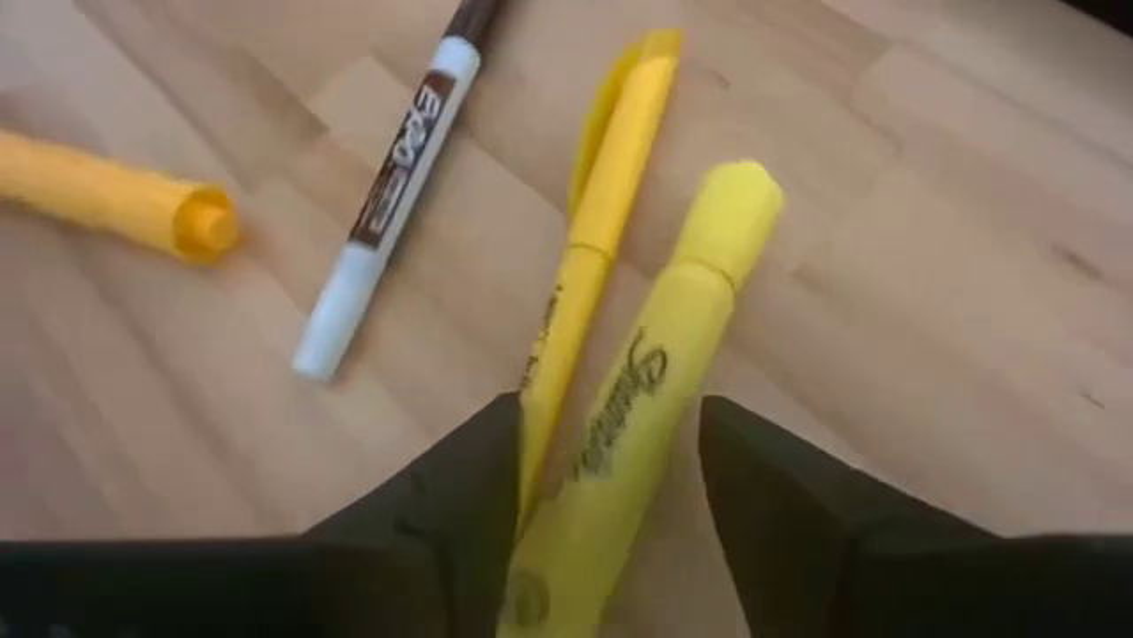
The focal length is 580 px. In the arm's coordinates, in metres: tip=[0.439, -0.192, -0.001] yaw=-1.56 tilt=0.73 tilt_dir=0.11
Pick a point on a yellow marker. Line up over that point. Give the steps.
Yellow marker: at (664, 357)
Going straight down, the gripper lands at: (617, 419)
Offset right in the image ≈ 0.009 m
Offset up in the image ≈ 0.010 m
Image right, in the arm's axes = (cos(yaw), sin(yaw)) = (cos(-1.56), sin(-1.56)) = (0.011, -1.000)
Image up, in the arm's axes = (-sin(yaw), cos(yaw)) = (1.000, 0.011)
Move = offset right × image right + offset up × image up = 0.009 × (0.011, -1.000) + 0.010 × (1.000, 0.011) = (0.010, -0.009) m
Target = tip + move = (0.439, -0.192) + (0.010, -0.009) = (0.449, -0.201) m
Length of the move = √(0.010² + (-0.009)²) = 0.013 m
Lined up already (within 0.02 m)? 0.013 < 0.02, so yes
